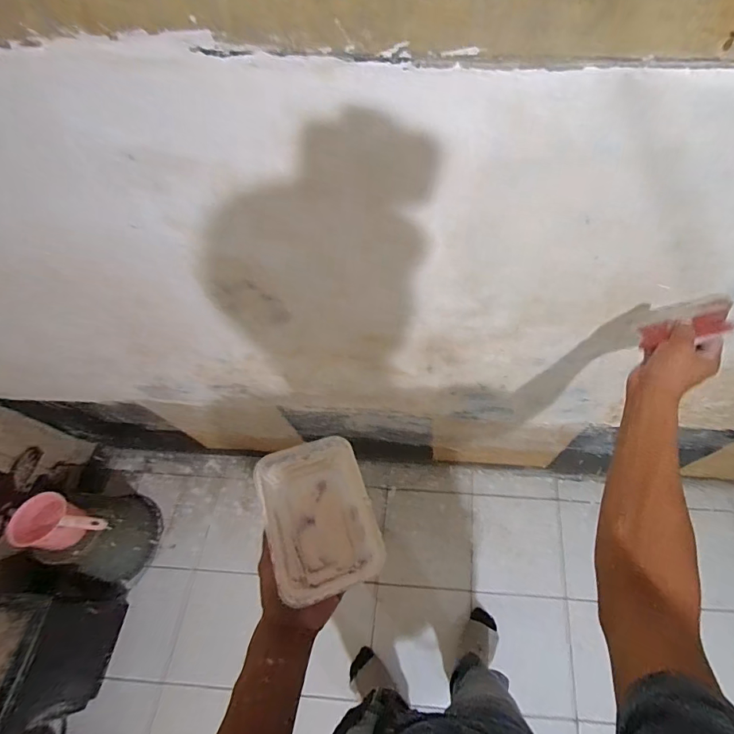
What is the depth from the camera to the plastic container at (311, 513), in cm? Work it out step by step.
Edges: (292, 446), (339, 594)
Physical size parallel to the image plane ≈ 18.4 cm
Apparent size = √((339 − 292)² + (594 − 446)²) = 155 px
Focal length ≈ 410 px
Depth = focal length × physical size / apparent size = 410 × 18.4 / 155 = 48.7 cm
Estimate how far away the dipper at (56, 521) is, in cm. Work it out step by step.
Edges: (10, 518), (108, 527)
Physical size parallel to the image plane ≈ 26.4 cm
Apparent size = √((108 − 10)² + (527 − 518)²) = 98 px
Depth = focal length × physical size / apparent size = 410 × 26.4 / 98 = 110.4 cm
